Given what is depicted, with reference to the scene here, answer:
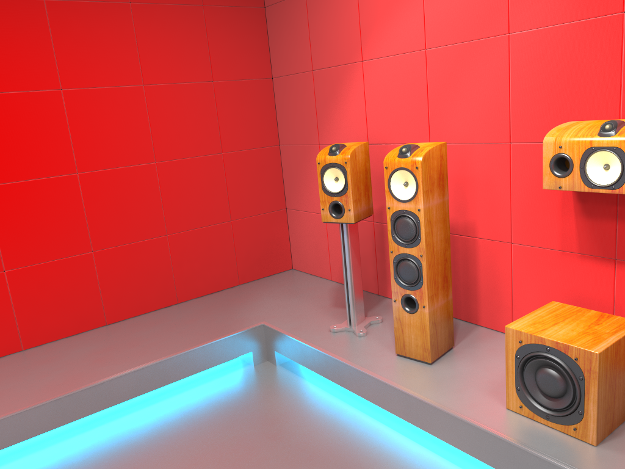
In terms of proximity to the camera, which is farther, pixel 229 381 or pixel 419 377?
pixel 229 381

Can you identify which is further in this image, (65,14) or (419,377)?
(65,14)

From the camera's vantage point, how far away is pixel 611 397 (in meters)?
1.93

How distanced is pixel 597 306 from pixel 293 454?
152 centimetres

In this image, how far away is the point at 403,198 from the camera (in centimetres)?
249

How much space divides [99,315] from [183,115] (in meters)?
1.43

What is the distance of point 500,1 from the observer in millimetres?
2496

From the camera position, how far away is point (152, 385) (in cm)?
293

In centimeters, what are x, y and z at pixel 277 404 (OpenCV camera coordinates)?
(-19, 90, 286)

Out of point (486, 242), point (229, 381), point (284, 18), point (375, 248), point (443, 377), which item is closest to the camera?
point (443, 377)

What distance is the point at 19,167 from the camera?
313 cm

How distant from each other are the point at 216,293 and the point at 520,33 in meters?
2.62

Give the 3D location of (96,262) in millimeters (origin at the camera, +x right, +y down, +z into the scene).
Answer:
(-1378, 181, 3458)

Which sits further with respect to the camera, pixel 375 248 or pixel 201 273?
pixel 201 273

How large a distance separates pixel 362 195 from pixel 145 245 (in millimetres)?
1590

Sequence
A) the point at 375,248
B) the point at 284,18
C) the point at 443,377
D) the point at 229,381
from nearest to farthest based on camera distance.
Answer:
the point at 443,377, the point at 229,381, the point at 375,248, the point at 284,18

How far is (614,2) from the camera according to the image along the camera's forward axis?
2.12 meters

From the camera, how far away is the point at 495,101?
262 centimetres

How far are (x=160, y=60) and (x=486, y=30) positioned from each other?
6.79ft

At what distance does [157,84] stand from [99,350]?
1723 mm

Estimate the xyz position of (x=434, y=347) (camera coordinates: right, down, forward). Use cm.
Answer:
(59, 55, 261)

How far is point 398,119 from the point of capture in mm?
3150

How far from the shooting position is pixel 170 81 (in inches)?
142
